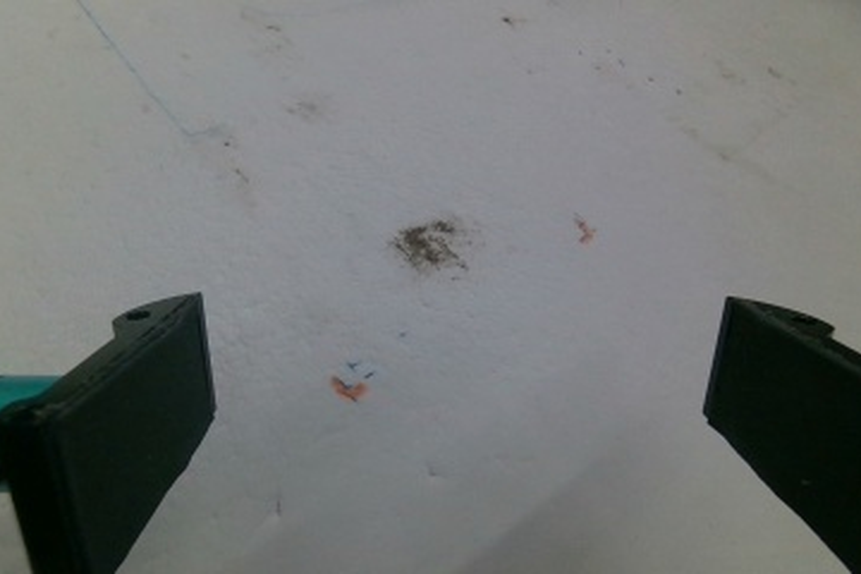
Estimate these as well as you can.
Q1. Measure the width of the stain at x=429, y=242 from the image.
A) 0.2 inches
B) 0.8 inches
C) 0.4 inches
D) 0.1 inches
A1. B

